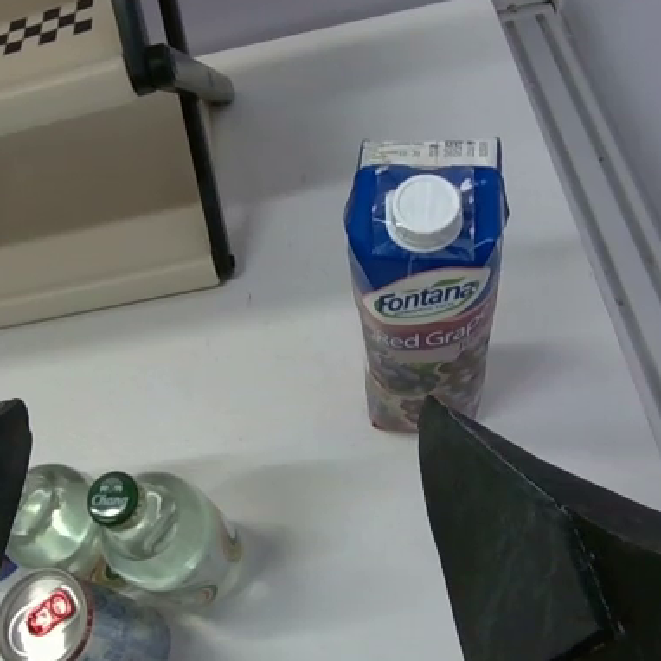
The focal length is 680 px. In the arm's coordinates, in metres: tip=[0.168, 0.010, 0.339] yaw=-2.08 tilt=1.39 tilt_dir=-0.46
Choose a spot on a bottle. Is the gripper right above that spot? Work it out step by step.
Bottle: at (170, 544)
Going straight down, the gripper lands at: (363, 610)
Gap right in the picture ≈ -0.086 m
Gap up in the picture ≈ 0.019 m
Picture right, in the arm's axes = (cos(yaw), sin(yaw)) = (cos(-2.08), sin(-2.08)) = (-0.487, -0.873)
Picture up, in the arm's axes = (-sin(yaw), cos(yaw)) = (0.873, -0.487)
Move = gap right · picture right + gap up · picture up = -0.086 · (-0.487, -0.873) + 0.019 · (0.873, -0.487) = (0.058, 0.066) m
Goal = tip + move = (0.168, 0.010) + (0.058, 0.066) = (0.226, 0.076) m
Distance to move = √(0.058² + 0.066²) = 0.088 m
Lined up (within 0.02 m)? 0.088 ≥ 0.02, so no
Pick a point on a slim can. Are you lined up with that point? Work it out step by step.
Slim can: at (66, 628)
Going straight down, the gripper lands at: (363, 610)
Gap right in the picture ≈ -0.138 m
Gap up in the picture ≈ -0.022 m
Picture right, in the arm's axes = (cos(yaw), sin(yaw)) = (cos(-2.08), sin(-2.08)) = (-0.487, -0.873)
Picture up, in the arm's axes = (-sin(yaw), cos(yaw)) = (0.873, -0.487)
Move = gap right · picture right + gap up · picture up = -0.138 · (-0.487, -0.873) + (-0.022) · (0.873, -0.487) = (0.048, 0.131) m
Goal = tip + move = (0.168, 0.010) + (0.048, 0.131) = (0.216, 0.141) m
Distance to move = √(0.048² + 0.131²) = 0.140 m
Lined up (within 0.02 m)? 0.140 ≥ 0.02, so no
